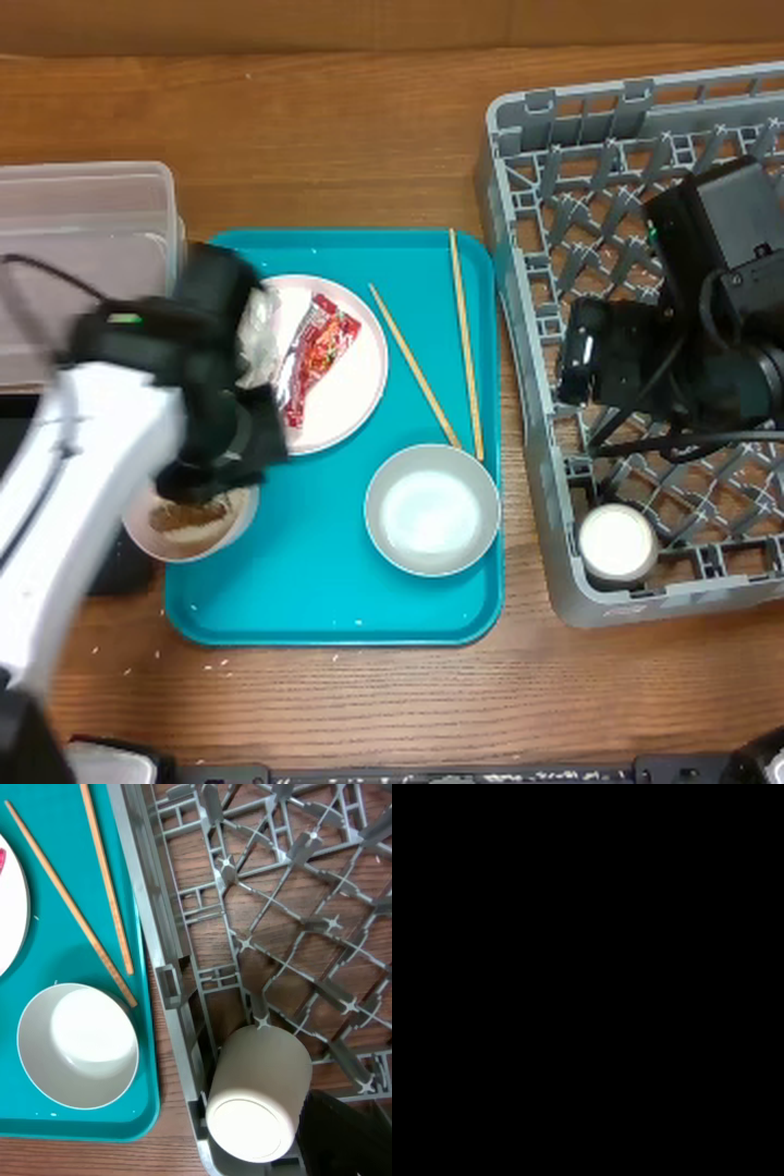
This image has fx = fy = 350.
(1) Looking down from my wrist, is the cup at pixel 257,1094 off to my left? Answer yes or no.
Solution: No.
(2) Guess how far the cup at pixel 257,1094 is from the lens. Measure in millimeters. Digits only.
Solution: 218
